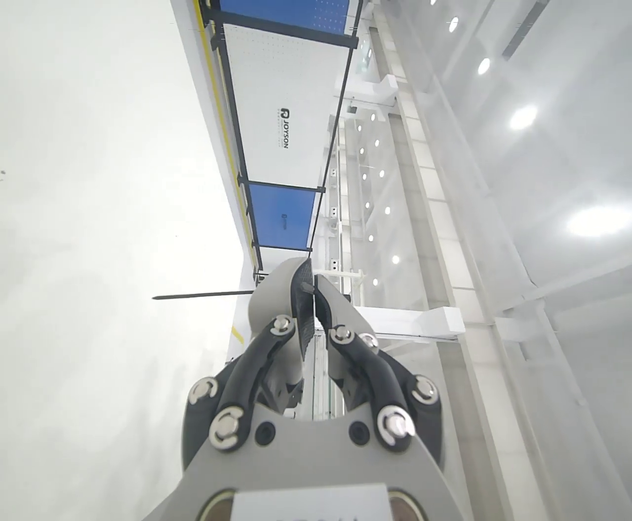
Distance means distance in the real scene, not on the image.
As the crow flies, the point at [571, 401] to the point at [374, 248] is 3.47 m.
As the crow flies, the point at [321, 404] to the point at [554, 321] is 3.81 m.
Of the point at [374, 248] and the point at [554, 321], the more distant from the viewpoint is the point at [374, 248].
The actual distance between the point at [257, 193] and the point at [560, 413] is close to 3.99 m.
The estimated depth of the point at [257, 193] from the camera is 2.30 m.
